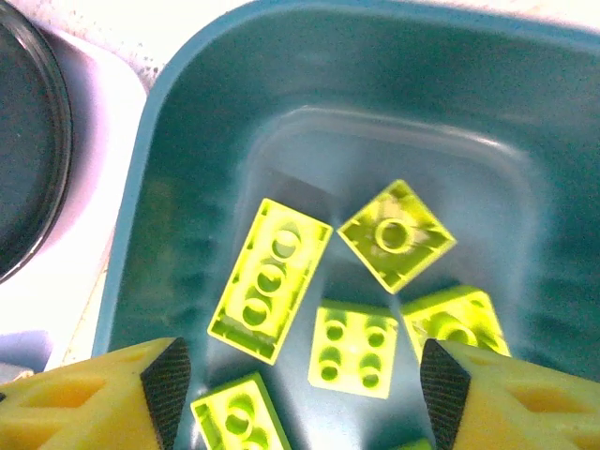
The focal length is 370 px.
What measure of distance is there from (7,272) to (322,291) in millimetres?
143

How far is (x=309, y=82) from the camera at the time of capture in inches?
5.78

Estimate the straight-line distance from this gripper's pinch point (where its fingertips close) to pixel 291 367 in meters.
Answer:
0.08

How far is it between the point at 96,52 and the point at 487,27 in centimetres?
16.7

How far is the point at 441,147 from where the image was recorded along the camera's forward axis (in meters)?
0.16

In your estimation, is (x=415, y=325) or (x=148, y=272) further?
(x=415, y=325)

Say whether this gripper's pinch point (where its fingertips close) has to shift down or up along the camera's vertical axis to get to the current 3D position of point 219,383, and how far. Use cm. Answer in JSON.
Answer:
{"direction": "down", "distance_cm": 4.1}

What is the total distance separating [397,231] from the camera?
0.14 metres

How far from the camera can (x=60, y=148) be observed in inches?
6.35

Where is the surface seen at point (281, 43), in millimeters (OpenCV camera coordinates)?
(-6, -59, 119)

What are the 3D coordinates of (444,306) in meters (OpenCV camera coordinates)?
(0.056, 0.031, 0.140)

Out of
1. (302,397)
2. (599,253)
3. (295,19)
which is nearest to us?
(295,19)

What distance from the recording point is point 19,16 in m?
0.16

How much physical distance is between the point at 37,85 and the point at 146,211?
10.4 cm

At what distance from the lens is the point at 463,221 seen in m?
0.16

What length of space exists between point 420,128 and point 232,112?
81 millimetres

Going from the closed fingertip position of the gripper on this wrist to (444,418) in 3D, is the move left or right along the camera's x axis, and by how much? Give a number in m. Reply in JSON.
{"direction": "right", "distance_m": 0.033}

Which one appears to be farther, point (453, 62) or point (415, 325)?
point (415, 325)

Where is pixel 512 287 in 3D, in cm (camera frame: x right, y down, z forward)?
(9.2, 2.7, 15.7)

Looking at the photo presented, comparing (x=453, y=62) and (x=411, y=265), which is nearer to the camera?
(x=453, y=62)

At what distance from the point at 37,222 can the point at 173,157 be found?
9.0 centimetres

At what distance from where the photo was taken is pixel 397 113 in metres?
0.16

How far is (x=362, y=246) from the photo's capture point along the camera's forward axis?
0.481 ft

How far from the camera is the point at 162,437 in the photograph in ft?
0.28

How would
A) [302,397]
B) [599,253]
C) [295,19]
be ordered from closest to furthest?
1. [295,19]
2. [599,253]
3. [302,397]

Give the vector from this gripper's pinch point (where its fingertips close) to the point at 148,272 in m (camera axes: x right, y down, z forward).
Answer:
(-0.052, -0.018, 0.029)

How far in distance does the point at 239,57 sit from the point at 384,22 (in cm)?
4.7
